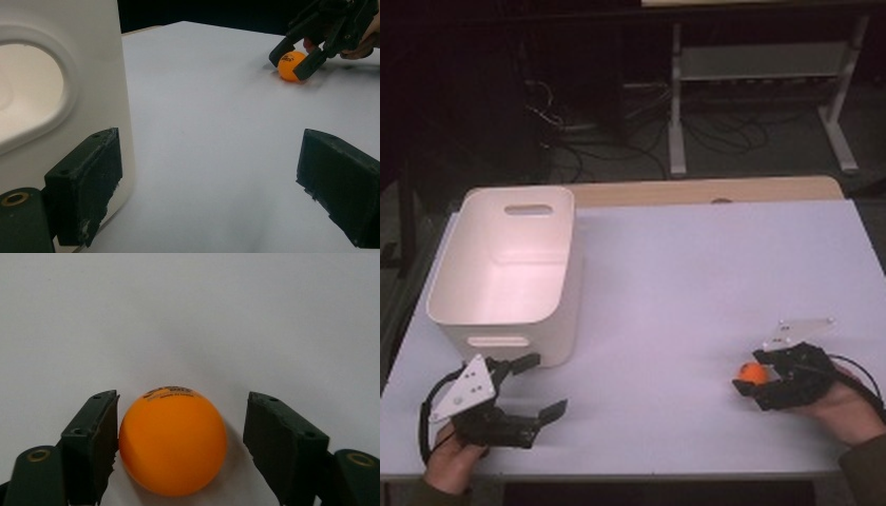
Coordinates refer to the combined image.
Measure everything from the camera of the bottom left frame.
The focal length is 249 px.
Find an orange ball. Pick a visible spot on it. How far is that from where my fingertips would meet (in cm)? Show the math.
Where the fingertips would meet: at (176, 404), depth ≈ 11.2 cm
Orange ball: at (172, 443), depth ≈ 8.2 cm
Forward = object depth - fingertip depth = 8.2 - 11.2 = -3.0 cm
Right of the fingertips ≈ -0.4 cm
Down from the fingertips ≈ 1.2 cm
Total distance = √(forward² + right² + down²) = √((-3.0)² + (-0.4)² + 1.2²) = 3.3 cm
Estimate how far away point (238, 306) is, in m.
0.15
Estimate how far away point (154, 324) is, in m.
0.14
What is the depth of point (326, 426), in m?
0.11
